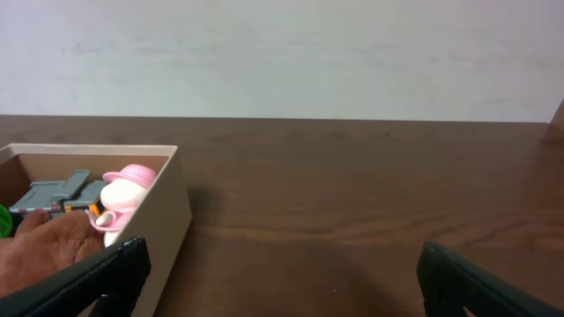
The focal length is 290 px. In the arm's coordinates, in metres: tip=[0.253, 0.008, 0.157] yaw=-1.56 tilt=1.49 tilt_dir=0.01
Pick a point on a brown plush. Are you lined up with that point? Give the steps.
Brown plush: at (51, 243)
Going straight down, the gripper lands: below the image
Offset right in the image ≈ -0.184 m
Offset up in the image ≈ 0.094 m
Image right, in the arm's axes = (cos(yaw), sin(yaw)) = (cos(-1.56), sin(-1.56)) = (0.011, -1.000)
Image up, in the arm's axes = (-sin(yaw), cos(yaw)) = (1.000, 0.011)
Move = offset right × image right + offset up × image up = -0.184 × (0.011, -1.000) + 0.094 × (1.000, 0.011) = (0.092, 0.185) m
New position = tip + move = (0.253, 0.008) + (0.092, 0.185) = (0.345, 0.193) m
Length of the move = √(0.092² + 0.185²) = 0.207 m
Lined up (within 0.02 m)? 0.207 ≥ 0.02, so no
